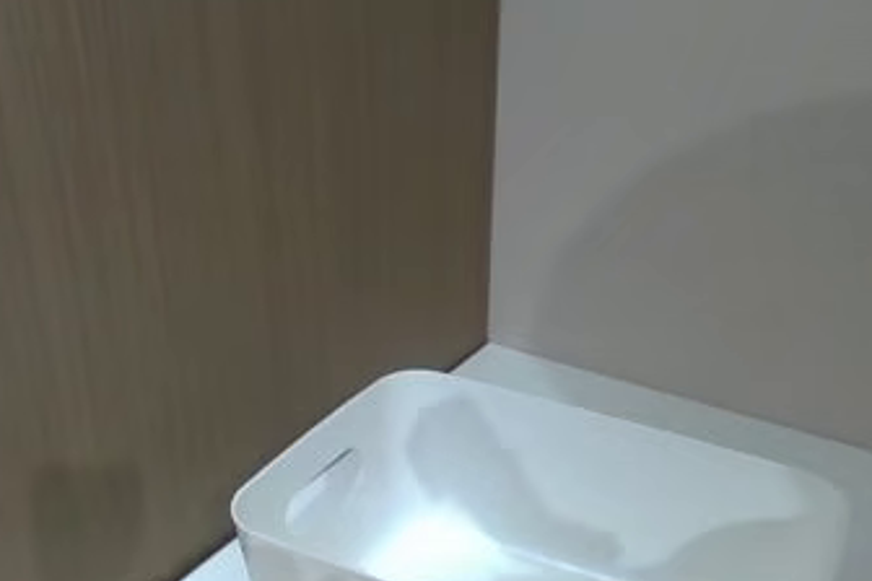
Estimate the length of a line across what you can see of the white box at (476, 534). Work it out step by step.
True size ≈ 31.0 cm
Edge pixels: (249, 577), (808, 473)
Size in pixels = √((808 - 249)² + (577 - 473)²) = 569 px
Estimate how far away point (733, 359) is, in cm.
84.0
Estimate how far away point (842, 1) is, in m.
0.687
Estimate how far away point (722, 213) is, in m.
0.791
